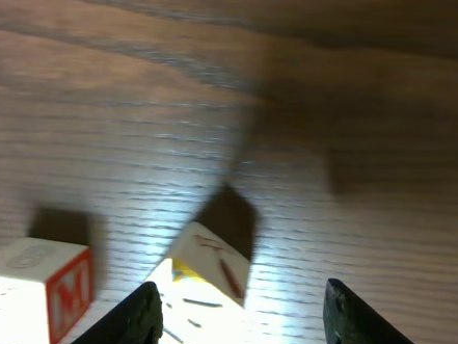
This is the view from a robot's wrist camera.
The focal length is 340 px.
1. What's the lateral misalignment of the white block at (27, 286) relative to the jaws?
Roughly 7.1 cm to the left.
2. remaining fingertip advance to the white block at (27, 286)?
The white block at (27, 286): 1.7 cm.
